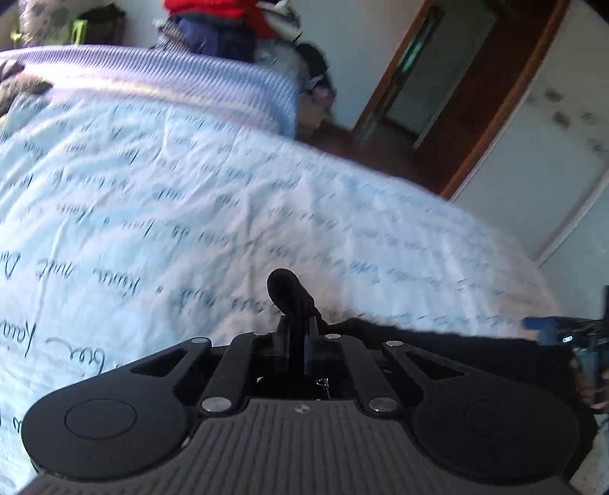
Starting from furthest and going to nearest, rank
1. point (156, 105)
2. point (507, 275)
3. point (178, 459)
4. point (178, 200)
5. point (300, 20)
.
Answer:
point (300, 20), point (507, 275), point (156, 105), point (178, 200), point (178, 459)

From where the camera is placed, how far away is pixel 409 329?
27.8 centimetres

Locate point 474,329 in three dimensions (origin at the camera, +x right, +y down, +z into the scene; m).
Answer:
(0.238, 0.102, 0.328)

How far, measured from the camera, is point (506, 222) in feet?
3.71

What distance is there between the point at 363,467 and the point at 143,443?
4.3 cm

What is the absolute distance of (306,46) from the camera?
1.74 metres

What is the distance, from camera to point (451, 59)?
2.73 metres

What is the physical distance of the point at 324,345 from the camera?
10.5 centimetres

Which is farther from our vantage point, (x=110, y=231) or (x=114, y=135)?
(x=114, y=135)

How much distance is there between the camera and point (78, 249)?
0.19m

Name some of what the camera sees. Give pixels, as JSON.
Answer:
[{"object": "black pants", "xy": [501, 356]}]

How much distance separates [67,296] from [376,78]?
2551mm

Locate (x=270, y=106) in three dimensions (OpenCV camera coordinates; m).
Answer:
(-0.087, -0.425, 0.726)

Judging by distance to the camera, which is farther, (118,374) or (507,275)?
(507,275)

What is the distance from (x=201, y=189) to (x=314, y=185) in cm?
16.9

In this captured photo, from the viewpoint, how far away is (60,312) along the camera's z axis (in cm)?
15.0

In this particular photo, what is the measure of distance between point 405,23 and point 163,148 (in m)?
2.42

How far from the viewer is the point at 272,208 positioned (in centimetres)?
33.2
